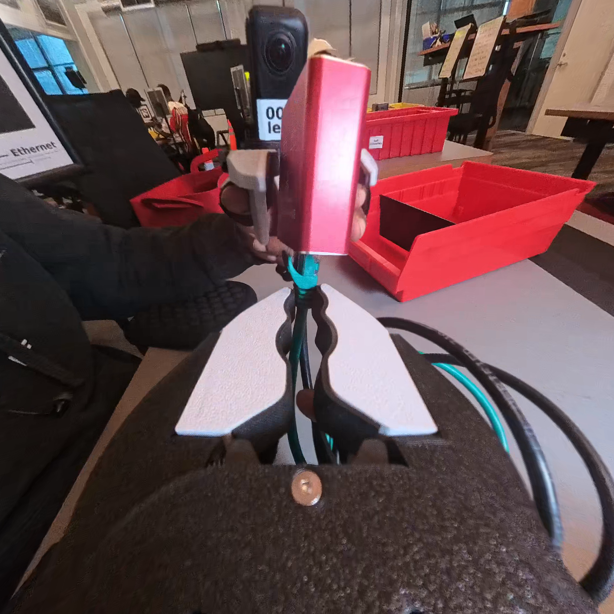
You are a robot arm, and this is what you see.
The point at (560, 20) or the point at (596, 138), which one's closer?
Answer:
The point at (596, 138).
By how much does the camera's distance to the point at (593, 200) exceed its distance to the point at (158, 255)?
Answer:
About 1.25 meters.
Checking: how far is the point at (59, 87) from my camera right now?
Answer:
About 4.62 meters.
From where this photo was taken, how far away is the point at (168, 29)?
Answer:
About 4.79 meters.
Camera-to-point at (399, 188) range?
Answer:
About 0.47 meters.
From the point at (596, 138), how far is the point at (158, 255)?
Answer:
About 2.35 meters.
